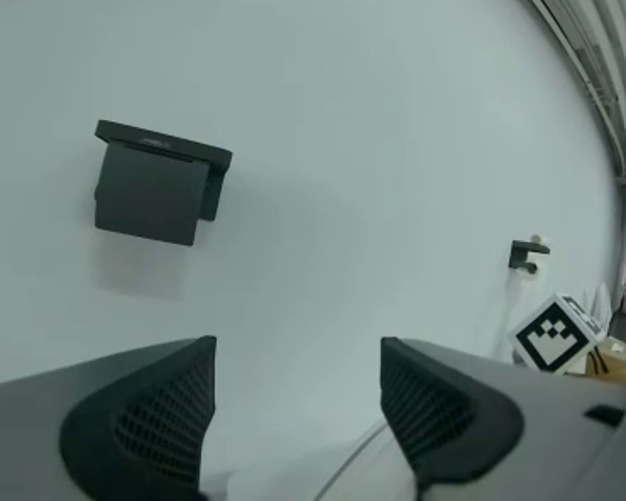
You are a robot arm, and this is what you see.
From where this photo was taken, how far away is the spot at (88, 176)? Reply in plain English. The depth of the spot at (88, 176) is 29.3 centimetres.
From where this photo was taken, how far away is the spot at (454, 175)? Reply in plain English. The depth of the spot at (454, 175) is 60.6 centimetres.
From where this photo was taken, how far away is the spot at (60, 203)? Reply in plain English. The depth of the spot at (60, 203) is 28.0 centimetres.
